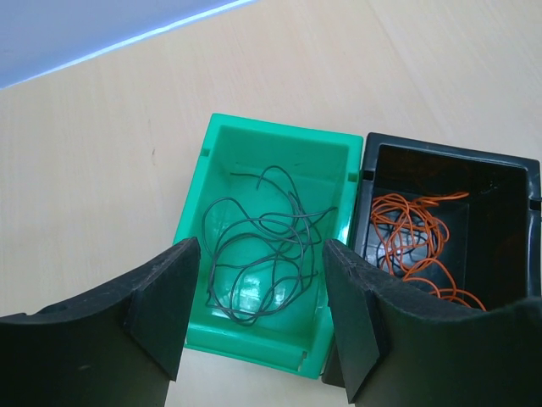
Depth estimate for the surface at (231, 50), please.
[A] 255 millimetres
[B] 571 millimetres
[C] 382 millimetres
[C]
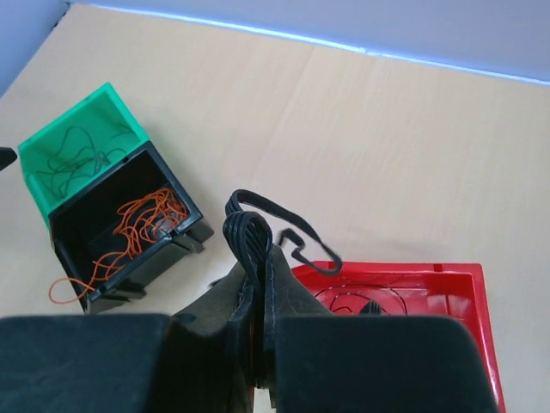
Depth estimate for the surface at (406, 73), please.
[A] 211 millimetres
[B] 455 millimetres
[B]
